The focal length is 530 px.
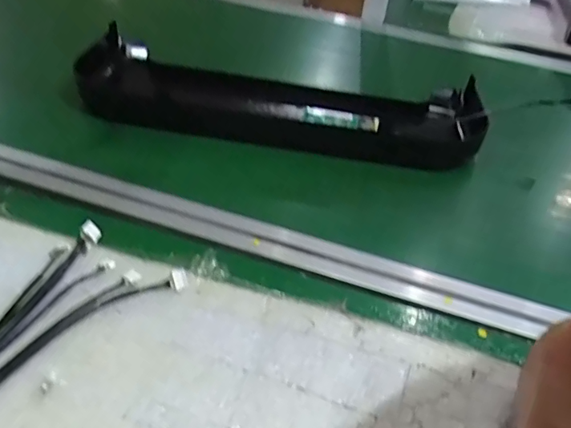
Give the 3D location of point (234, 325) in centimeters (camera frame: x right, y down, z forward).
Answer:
(-3.6, 7.9, 37.4)

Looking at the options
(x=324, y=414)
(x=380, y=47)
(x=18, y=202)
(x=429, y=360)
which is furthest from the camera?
(x=380, y=47)

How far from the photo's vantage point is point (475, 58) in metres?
0.915

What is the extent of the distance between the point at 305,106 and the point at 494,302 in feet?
1.084

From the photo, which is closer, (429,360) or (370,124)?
(429,360)

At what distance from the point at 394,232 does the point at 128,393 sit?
0.364 m

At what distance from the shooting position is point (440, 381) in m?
0.356

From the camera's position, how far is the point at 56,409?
1.028ft

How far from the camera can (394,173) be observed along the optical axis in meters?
0.574

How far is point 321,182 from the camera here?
0.599 meters

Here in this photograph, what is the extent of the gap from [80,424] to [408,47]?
32.67 inches

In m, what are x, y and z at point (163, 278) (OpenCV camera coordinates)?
(-0.092, 0.048, 0.394)

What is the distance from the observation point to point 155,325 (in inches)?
14.42

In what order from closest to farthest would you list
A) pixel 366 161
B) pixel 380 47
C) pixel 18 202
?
pixel 18 202 → pixel 366 161 → pixel 380 47

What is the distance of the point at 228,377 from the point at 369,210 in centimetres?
31.1

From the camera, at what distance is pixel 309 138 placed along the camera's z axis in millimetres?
585

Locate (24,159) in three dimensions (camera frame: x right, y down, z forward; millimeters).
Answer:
(-256, -53, 516)

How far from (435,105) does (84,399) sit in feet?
1.802

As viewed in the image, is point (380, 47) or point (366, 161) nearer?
point (366, 161)

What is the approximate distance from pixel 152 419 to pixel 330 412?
0.108 meters

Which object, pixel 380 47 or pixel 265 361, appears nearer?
pixel 265 361

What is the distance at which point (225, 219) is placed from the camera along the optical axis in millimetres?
481

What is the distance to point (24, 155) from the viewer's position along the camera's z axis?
0.517m
